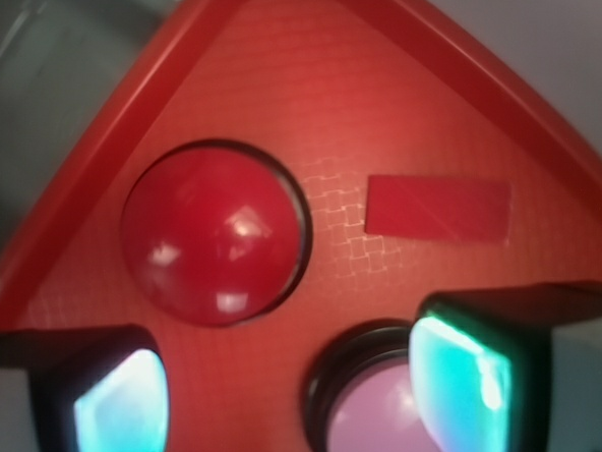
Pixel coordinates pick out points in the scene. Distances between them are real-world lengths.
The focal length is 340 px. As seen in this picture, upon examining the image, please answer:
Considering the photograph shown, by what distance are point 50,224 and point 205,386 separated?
10.4 centimetres

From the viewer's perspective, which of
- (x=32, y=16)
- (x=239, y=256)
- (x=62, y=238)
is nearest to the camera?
(x=239, y=256)

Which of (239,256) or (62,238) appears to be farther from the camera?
(62,238)

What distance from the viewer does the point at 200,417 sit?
162 mm

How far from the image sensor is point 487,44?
166 mm

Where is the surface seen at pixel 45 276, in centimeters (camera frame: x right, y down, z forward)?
(-12.3, 2.4, 15.2)

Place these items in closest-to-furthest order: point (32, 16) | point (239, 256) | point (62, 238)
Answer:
1. point (239, 256)
2. point (62, 238)
3. point (32, 16)

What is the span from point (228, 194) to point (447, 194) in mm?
100

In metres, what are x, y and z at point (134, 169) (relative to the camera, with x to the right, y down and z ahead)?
(-0.079, -0.027, 0.156)

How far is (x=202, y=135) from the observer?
0.520 feet

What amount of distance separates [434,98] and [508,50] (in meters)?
0.050

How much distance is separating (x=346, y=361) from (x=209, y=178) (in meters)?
0.100

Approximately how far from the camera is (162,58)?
0.142 meters

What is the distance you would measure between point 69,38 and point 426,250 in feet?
0.867

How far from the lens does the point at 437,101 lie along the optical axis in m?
0.169

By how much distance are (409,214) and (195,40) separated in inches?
5.07

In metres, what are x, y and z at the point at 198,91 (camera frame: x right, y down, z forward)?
(-0.049, -0.065, 0.158)

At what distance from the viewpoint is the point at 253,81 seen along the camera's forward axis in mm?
160

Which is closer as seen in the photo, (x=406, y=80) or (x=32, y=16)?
(x=406, y=80)

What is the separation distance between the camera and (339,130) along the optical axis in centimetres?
16.5

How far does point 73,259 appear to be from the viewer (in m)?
0.154

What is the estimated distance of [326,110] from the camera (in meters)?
0.164

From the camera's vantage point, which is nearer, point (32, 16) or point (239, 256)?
point (239, 256)
